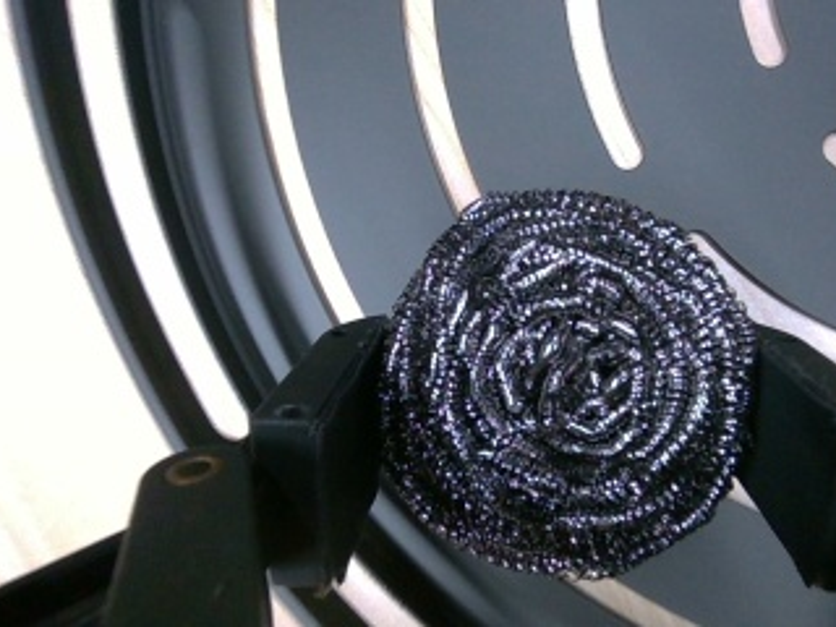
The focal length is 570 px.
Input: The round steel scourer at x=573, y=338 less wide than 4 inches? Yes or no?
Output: Yes.
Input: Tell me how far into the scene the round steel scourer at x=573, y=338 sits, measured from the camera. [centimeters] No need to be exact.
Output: Depth: 8 centimeters.
